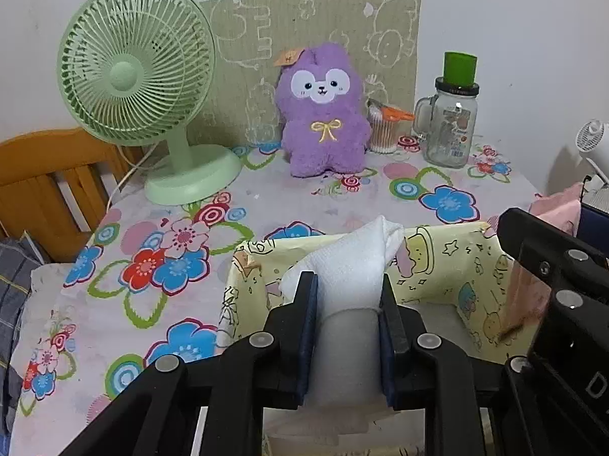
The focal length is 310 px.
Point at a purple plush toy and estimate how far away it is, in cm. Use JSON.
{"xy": [322, 110], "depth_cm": 44.0}
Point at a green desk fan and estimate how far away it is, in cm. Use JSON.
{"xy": [141, 101], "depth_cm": 29.0}
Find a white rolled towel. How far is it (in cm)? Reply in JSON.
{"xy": [356, 268], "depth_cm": 10.8}
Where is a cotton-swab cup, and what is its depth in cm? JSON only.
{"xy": [383, 132], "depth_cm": 51.2}
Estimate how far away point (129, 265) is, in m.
0.314
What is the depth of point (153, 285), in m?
0.294
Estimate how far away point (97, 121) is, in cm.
28.4
